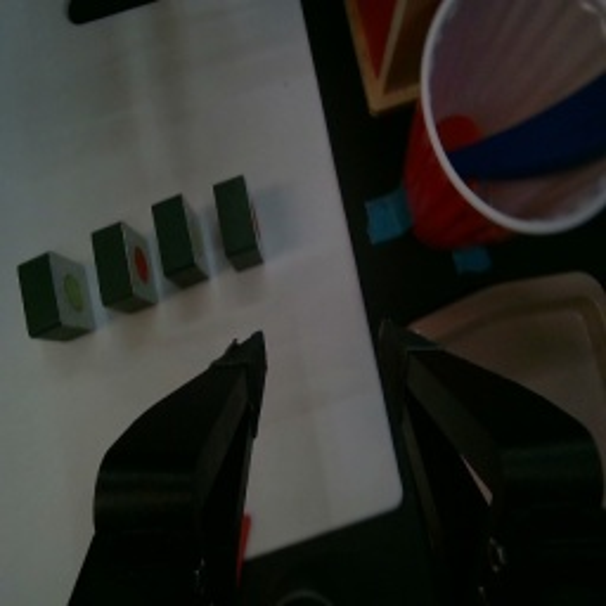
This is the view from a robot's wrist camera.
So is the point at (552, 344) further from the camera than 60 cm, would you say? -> no
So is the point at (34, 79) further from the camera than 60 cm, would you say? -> no
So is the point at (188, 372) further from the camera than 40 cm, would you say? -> no
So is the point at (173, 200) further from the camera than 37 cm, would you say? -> no
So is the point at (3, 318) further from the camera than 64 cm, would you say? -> no
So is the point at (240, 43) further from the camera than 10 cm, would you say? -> yes
